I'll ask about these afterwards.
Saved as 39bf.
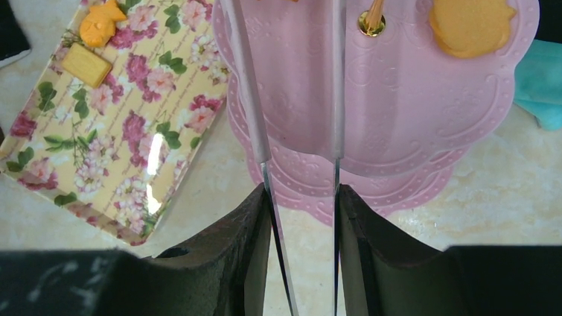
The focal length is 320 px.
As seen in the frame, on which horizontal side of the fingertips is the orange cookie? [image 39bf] Right
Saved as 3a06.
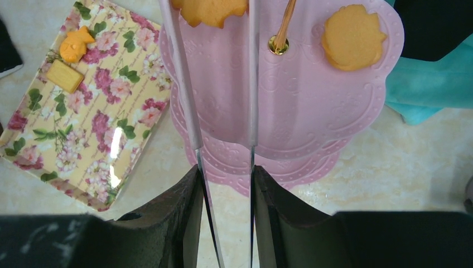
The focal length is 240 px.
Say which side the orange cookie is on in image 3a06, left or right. Right
